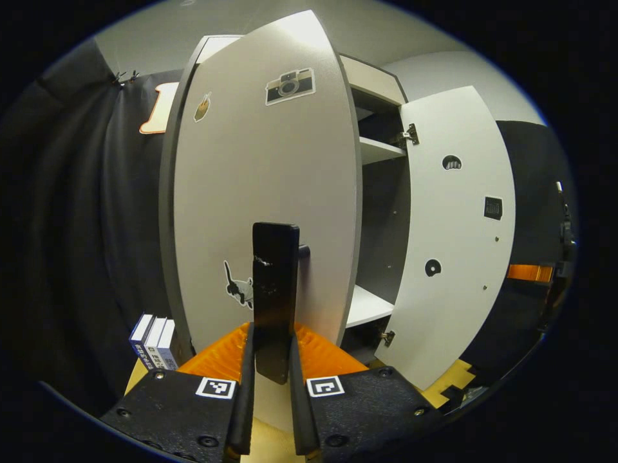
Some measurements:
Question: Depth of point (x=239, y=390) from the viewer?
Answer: 5.7 cm.

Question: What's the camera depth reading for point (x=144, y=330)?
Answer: 27.4 cm.

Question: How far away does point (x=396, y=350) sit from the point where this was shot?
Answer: 37.1 cm.

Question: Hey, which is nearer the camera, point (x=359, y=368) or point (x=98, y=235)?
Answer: Point (x=359, y=368).

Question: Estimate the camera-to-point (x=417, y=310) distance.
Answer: 36.0 cm.

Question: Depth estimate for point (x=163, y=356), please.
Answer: 25.7 cm.

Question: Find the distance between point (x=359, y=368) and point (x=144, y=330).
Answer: 43.7 cm.

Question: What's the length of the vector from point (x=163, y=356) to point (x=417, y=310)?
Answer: 52.9 cm.

